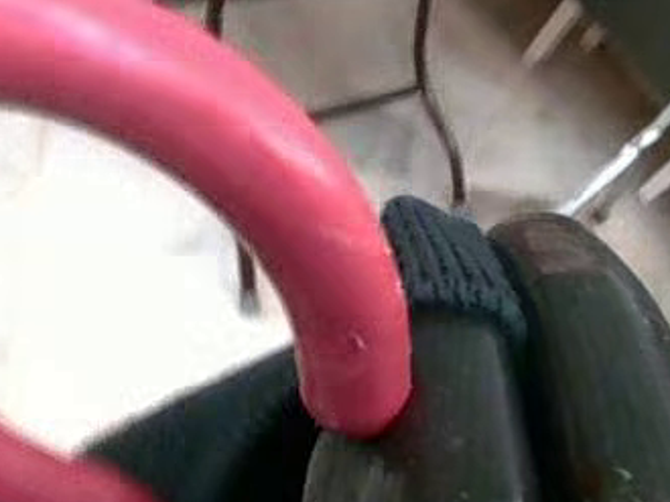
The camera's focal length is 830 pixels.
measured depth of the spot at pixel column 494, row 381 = 0.062m
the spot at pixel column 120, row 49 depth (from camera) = 0.062m
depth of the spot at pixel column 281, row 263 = 0.058m
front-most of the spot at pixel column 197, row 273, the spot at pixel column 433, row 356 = the spot at pixel column 433, row 356
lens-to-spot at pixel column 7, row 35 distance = 0.063m
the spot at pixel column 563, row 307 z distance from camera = 0.068m
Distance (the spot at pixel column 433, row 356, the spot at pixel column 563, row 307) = 0.013m
